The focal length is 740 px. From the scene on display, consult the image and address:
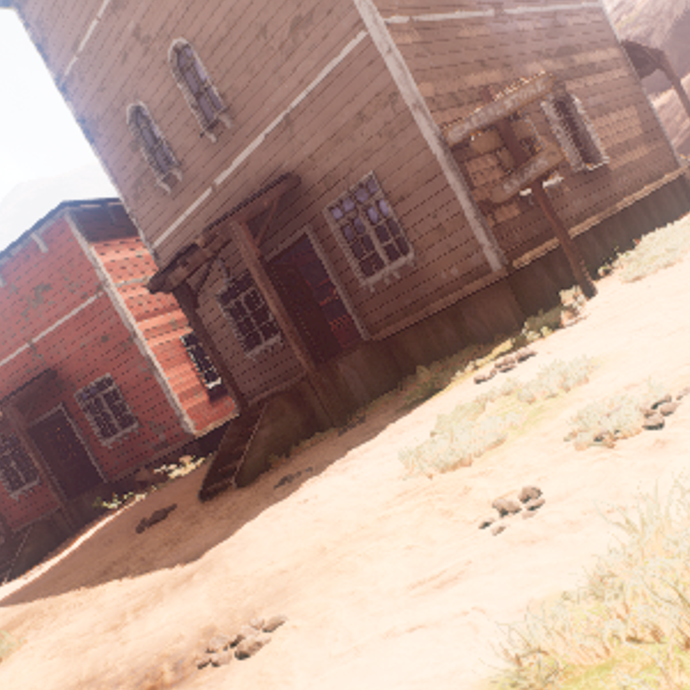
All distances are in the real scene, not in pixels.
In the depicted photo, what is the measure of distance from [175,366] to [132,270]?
2.65 meters

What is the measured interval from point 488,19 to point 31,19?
999 cm

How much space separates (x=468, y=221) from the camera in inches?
434

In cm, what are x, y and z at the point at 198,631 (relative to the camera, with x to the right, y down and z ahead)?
(-97, 193, 490)

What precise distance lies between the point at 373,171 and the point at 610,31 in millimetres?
8028

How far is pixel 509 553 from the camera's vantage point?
3358mm

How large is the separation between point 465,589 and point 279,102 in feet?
35.8

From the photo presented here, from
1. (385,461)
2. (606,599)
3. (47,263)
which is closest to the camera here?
(606,599)

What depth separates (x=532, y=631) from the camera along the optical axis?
2.39m

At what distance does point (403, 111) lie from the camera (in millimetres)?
11138

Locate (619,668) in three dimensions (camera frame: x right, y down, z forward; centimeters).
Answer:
(81, 96, 208)

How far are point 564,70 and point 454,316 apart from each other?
5.85 metres

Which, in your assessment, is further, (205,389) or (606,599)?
(205,389)

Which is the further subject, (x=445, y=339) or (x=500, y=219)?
(x=445, y=339)

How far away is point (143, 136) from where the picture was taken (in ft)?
51.5

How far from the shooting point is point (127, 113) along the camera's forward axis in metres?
15.5

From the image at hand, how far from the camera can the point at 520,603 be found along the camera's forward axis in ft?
9.26

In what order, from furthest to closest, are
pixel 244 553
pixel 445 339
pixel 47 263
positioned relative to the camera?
pixel 47 263 → pixel 445 339 → pixel 244 553

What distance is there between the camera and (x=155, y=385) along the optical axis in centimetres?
1797

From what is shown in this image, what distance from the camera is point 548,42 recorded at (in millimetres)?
14162

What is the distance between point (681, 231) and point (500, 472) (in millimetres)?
9011

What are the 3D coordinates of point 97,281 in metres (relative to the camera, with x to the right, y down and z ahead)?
(-5.82, -1.45, 17.96)

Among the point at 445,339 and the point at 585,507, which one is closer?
the point at 585,507
